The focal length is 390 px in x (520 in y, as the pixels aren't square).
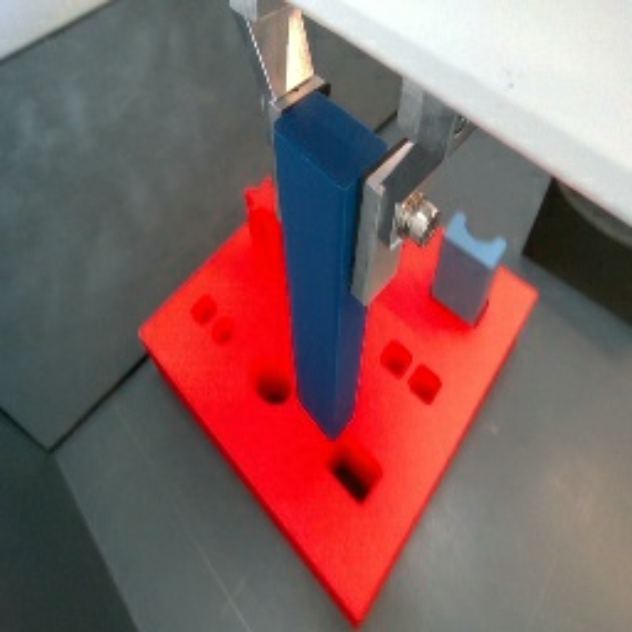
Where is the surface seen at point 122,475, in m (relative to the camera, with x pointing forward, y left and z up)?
(0.314, 0.152, -0.096)

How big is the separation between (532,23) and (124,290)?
1.152 feet

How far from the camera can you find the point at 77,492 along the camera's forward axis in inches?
12.18

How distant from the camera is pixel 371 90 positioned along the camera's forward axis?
1.577ft

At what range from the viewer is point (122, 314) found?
1.145ft

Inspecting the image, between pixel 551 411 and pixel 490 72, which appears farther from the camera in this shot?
pixel 551 411

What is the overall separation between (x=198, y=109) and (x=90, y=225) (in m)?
0.132

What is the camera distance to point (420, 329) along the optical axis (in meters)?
0.299

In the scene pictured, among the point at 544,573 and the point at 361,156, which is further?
the point at 544,573

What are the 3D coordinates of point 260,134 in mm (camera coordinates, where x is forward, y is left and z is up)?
(411, 51, 147)

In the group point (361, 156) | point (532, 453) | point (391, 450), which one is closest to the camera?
point (361, 156)

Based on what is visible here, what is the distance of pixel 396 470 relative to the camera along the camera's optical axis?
9.89 inches

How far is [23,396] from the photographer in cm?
31.2

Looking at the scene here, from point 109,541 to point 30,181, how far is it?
0.226 metres

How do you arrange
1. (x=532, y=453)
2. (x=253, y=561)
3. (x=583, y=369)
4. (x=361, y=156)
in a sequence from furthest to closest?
(x=583, y=369) → (x=532, y=453) → (x=253, y=561) → (x=361, y=156)

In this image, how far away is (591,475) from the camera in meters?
0.289

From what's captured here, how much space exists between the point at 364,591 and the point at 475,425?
5.82 inches

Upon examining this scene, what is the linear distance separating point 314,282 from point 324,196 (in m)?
0.039

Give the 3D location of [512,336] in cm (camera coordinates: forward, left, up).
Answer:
(29.0, -15.4, -1.0)

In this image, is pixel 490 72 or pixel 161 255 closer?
pixel 490 72

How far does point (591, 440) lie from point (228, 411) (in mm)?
282

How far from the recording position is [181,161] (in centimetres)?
37.2

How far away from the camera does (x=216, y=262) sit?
34.4 centimetres
